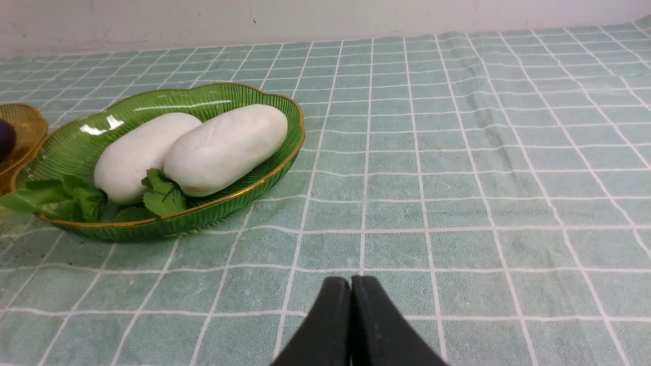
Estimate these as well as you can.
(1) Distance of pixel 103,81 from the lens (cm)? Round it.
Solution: 67 centimeters.
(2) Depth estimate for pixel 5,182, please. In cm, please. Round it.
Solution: 41 centimeters.
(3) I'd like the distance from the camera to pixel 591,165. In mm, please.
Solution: 400 millimeters.
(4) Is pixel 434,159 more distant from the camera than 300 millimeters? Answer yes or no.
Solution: Yes.
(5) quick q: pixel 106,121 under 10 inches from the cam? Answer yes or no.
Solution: No.
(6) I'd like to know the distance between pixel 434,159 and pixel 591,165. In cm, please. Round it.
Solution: 13 centimeters.
